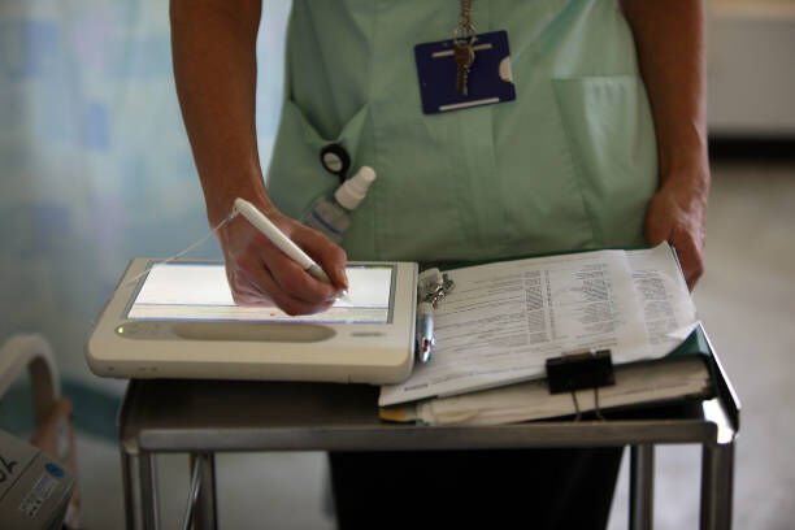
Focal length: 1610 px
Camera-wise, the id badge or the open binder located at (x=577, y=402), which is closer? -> The open binder
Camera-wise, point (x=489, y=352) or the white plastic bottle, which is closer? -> Point (x=489, y=352)
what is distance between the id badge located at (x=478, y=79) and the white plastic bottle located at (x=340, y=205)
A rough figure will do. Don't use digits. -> Eighteen centimetres
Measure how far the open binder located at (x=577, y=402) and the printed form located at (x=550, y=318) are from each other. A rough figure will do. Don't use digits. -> Eleven centimetres
